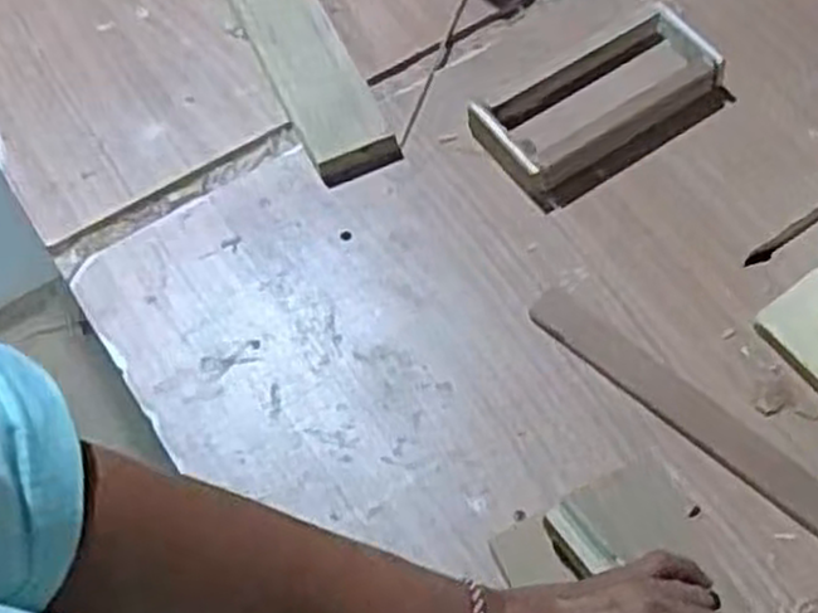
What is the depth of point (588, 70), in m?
0.62
